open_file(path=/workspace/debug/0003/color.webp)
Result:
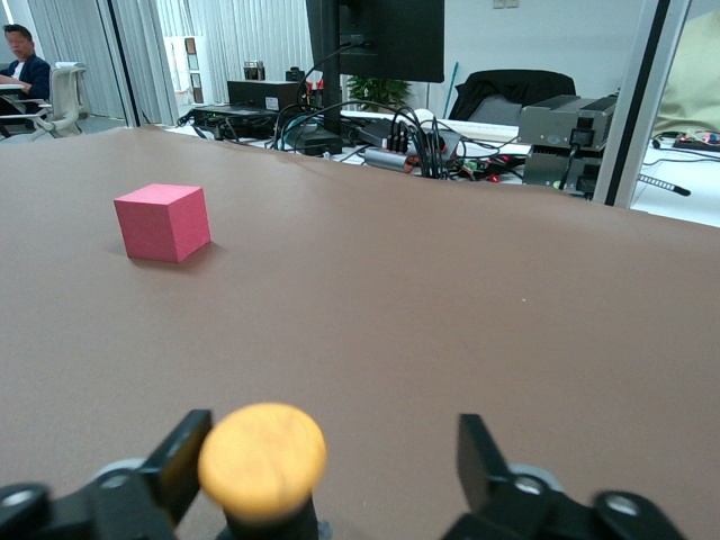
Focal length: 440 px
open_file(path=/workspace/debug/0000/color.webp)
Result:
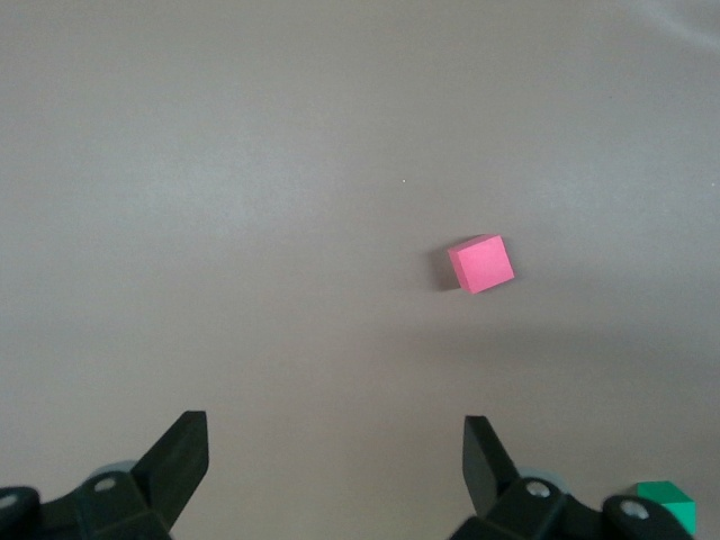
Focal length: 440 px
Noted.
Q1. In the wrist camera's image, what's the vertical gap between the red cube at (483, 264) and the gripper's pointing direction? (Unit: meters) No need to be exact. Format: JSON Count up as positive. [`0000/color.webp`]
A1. {"up_m": 0.04}

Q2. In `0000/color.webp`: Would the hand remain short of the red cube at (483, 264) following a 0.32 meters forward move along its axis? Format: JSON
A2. {"answer": true}

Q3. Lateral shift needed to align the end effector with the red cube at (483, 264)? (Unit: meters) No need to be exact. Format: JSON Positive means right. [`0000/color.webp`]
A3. {"right_m": 0.16}

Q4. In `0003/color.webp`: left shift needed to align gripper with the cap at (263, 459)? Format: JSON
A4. {"answer": true}

